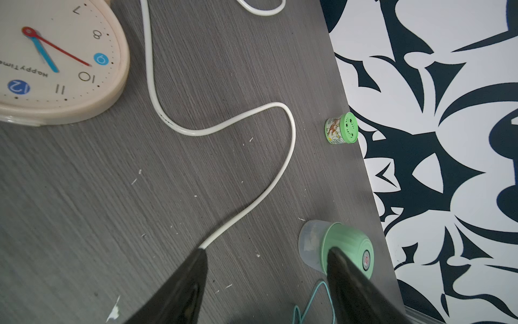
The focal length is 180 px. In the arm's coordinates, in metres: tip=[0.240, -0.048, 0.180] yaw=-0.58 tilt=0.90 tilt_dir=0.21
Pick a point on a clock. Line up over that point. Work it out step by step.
Clock: pixel (65, 52)
Going straight down, the gripper lands at: (263, 258)
Gap right in the picture: about -0.097 m
Gap up in the picture: about 0.136 m
Picture right, in the arm's axes = (cos(yaw), sin(yaw)) = (cos(-0.58), sin(-0.58)) = (0.836, -0.548)
Picture up, in the arm's axes = (-sin(yaw), cos(yaw)) = (0.548, 0.836)
Move = gap right * picture right + gap up * picture up = -0.097 * (0.836, -0.548) + 0.136 * (0.548, 0.836) = (-0.007, 0.167) m
Target = tip + move = (0.240, -0.048) + (-0.007, 0.167) = (0.233, 0.119) m
Length of the move = sqrt((-0.007)^2 + 0.167^2) = 0.167 m
Lined up before moving (within 0.02 m)? 0.167 >= 0.02, so no
